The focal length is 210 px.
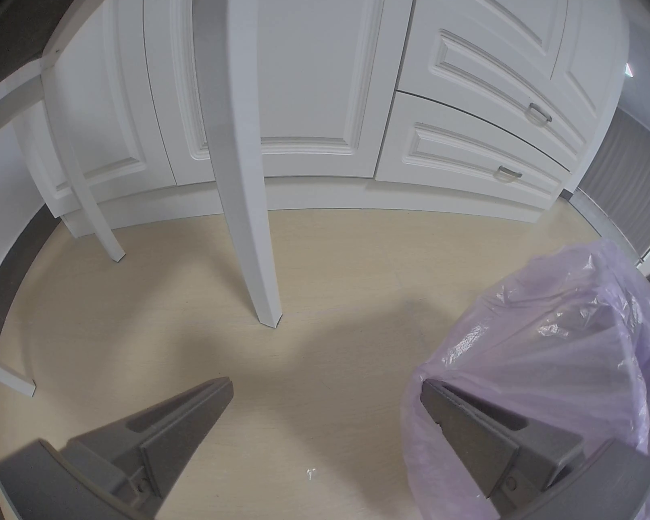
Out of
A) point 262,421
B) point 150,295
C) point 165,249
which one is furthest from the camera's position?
point 165,249

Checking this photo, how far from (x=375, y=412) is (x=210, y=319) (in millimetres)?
253

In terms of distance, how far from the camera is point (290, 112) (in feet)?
1.01

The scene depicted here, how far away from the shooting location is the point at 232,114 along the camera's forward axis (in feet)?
0.31

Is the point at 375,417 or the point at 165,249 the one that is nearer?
the point at 375,417

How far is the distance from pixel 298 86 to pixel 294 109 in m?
0.04

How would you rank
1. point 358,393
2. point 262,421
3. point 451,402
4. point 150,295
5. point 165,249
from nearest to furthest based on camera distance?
point 451,402 → point 262,421 → point 358,393 → point 150,295 → point 165,249

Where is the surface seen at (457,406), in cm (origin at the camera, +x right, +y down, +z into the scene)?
(4.9, 5.3, 5.7)

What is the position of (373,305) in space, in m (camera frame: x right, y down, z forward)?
(0.075, 0.070, 0.313)

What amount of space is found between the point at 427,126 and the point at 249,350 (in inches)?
19.41

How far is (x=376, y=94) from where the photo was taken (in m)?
0.30

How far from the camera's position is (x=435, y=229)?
1.559 feet

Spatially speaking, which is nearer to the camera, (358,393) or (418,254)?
(358,393)

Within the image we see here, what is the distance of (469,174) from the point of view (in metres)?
0.44

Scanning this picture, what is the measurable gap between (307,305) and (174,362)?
20.3 centimetres

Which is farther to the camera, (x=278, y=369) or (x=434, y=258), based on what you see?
(x=434, y=258)

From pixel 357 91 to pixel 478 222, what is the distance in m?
0.50

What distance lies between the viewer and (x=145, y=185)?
1.082 feet

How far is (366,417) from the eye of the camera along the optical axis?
201mm

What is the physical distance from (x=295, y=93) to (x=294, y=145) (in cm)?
9.1

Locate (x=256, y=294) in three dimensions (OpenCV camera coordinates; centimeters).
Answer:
(-7.5, 3.7, 21.8)

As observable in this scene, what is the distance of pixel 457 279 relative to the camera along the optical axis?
37.0 centimetres

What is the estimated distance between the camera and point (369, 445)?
7.01 inches
